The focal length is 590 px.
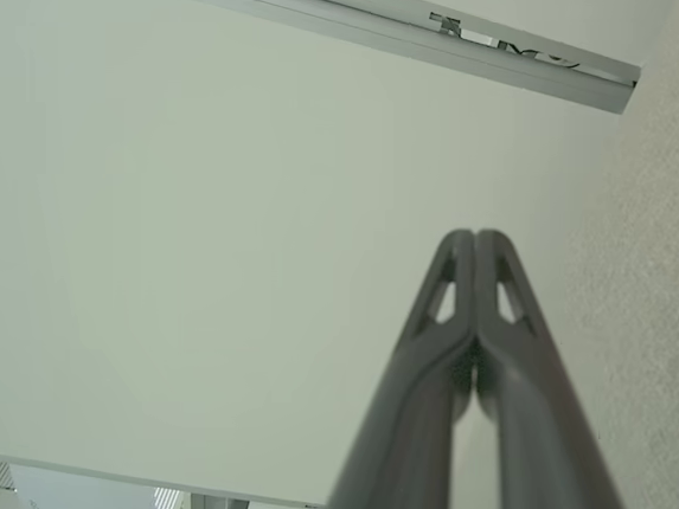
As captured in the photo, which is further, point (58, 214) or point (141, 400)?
point (141, 400)

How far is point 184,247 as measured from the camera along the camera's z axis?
3.027ft

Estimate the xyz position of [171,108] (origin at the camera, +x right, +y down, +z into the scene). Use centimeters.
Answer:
(-20.3, -18.5, 78.0)

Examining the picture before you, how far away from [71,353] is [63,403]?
0.491 ft

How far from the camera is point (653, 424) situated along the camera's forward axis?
24.4 cm

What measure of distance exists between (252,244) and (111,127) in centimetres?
23.4

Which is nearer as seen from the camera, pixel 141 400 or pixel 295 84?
pixel 295 84

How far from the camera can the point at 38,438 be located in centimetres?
129.5

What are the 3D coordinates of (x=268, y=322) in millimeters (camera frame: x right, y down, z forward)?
(-107, 106, 993)

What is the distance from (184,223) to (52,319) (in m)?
0.33

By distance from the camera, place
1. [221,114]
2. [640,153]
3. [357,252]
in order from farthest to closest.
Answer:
1. [357,252]
2. [221,114]
3. [640,153]

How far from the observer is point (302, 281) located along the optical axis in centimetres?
92.3

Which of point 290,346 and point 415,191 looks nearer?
point 415,191

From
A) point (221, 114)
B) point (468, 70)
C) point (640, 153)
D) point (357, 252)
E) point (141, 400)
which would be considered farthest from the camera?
point (141, 400)

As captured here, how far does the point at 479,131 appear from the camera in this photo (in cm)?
71.4

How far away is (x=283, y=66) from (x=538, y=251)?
1.390ft

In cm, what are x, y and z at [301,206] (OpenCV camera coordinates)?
(-4.9, -6.9, 83.7)

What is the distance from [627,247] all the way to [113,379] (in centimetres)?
101.9

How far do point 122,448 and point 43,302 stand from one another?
0.38 metres

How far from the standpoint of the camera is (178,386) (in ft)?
3.71

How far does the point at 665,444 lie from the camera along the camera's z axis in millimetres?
233

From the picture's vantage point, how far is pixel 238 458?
4.100 ft

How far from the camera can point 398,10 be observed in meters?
0.65
